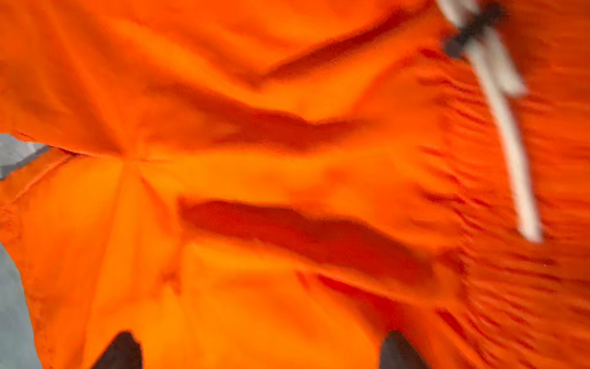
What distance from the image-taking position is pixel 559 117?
158mm

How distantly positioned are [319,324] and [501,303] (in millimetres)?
97

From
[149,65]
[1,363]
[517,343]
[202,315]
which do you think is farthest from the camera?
[1,363]

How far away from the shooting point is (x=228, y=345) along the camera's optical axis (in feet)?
0.990

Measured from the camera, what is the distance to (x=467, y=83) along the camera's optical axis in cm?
16.8

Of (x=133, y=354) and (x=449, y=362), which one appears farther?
(x=449, y=362)

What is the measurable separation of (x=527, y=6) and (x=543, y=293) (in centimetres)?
9.5

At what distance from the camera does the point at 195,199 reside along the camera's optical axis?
0.281m

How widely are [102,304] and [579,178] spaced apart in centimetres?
35.0

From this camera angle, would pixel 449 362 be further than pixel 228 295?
No

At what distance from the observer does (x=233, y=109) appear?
0.249 m

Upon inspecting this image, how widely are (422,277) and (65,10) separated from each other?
31.4 centimetres

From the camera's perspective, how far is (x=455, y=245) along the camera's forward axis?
196 millimetres

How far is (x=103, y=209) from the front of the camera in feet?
1.149

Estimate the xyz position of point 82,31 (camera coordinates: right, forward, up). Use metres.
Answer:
(-0.165, 0.315, 0.111)

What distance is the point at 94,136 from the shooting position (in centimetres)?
32.1

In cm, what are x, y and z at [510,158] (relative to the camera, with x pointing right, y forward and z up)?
(7.5, 16.5, 1.0)

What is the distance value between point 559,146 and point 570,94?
1.7 cm

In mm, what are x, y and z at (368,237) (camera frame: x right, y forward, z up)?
(34, 219, -21)

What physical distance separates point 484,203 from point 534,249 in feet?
0.071

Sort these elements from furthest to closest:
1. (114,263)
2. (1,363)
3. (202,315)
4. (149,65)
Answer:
(1,363) → (114,263) → (202,315) → (149,65)

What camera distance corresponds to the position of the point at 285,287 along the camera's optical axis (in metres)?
0.258

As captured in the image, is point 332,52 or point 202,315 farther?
point 202,315
